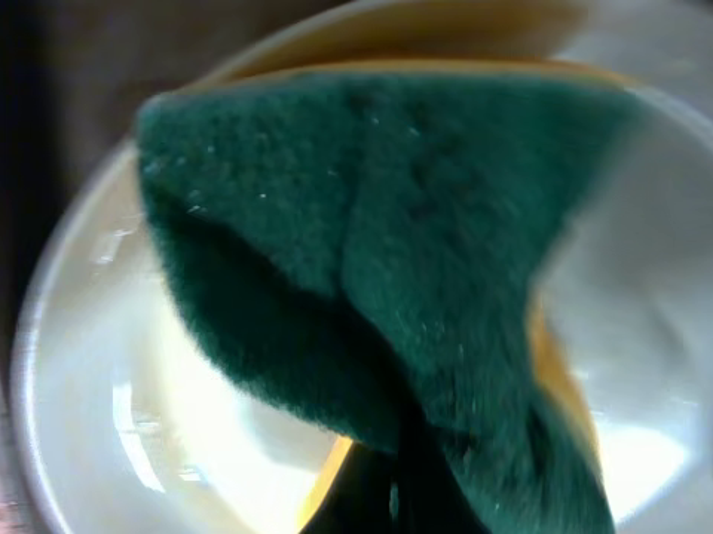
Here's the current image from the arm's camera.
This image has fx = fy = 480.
Input: the camera and the point at (x=372, y=131) less than 20 cm apart? True or false?
Output: true
Input: the camera and the point at (x=72, y=485) less than 20 cm apart? True or false?
Output: true
Input: the camera and the point at (x=199, y=48) less than 7 cm apart? True or false?
Output: false
Input: the camera and the point at (x=522, y=156) less than 8 cm apart? True or false?
Output: false
Input: the camera and the point at (x=449, y=147) less than 6.8 cm apart? True or false?
Output: false
